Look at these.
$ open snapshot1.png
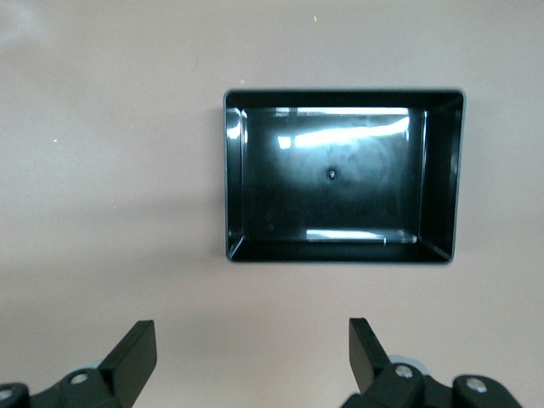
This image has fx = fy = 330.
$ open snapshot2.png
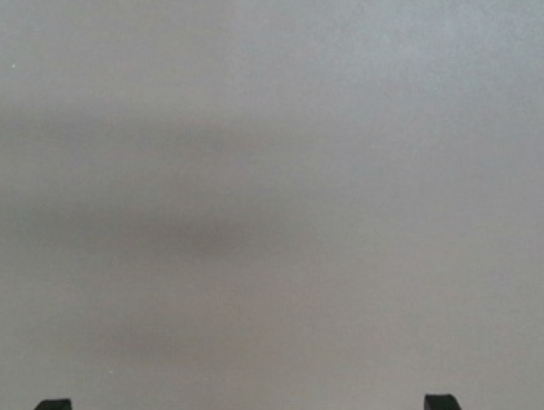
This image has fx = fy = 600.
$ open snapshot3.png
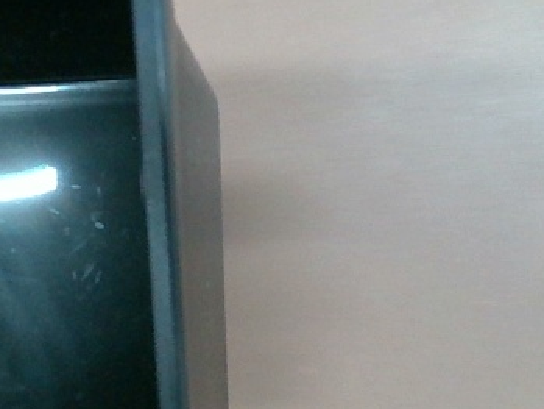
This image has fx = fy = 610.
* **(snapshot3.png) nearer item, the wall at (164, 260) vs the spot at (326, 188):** The wall at (164, 260).
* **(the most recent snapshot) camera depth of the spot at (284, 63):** 27.8cm.
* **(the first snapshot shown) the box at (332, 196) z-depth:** 55.3cm.
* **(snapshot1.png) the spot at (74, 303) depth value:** 59.6cm.
